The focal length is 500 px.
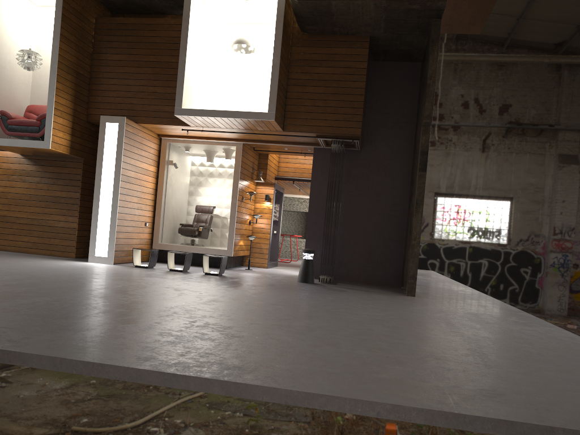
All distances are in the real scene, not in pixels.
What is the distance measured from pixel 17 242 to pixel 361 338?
9537 millimetres

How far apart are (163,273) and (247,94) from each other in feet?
15.0

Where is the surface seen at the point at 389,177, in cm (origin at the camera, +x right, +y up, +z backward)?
(226, 148, -1139)

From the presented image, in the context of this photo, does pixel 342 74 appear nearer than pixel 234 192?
Yes

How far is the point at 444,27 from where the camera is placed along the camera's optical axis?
14879 millimetres

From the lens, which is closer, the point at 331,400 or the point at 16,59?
the point at 331,400

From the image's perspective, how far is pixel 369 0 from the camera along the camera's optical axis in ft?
28.5

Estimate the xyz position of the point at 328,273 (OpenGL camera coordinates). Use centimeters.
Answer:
(81, -65, -1062)

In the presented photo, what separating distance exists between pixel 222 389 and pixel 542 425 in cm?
183

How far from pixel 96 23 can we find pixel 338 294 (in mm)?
8055

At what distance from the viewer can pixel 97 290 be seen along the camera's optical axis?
21.0ft

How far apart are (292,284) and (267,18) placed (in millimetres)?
5889

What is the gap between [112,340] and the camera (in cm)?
381

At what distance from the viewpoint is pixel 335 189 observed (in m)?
10.5

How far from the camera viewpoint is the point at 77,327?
13.7 ft

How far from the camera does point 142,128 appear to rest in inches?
441

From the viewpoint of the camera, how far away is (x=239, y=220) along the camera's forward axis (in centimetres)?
1215

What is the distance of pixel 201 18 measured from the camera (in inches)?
408

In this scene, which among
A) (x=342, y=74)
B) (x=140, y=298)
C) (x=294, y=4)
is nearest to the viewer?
(x=140, y=298)

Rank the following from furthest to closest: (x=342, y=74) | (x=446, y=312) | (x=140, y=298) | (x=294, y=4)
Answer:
(x=342, y=74), (x=294, y=4), (x=446, y=312), (x=140, y=298)

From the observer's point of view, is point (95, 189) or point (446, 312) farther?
point (95, 189)

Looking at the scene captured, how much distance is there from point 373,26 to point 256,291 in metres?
5.63

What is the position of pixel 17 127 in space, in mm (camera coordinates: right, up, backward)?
(-5568, 2345, -10242)
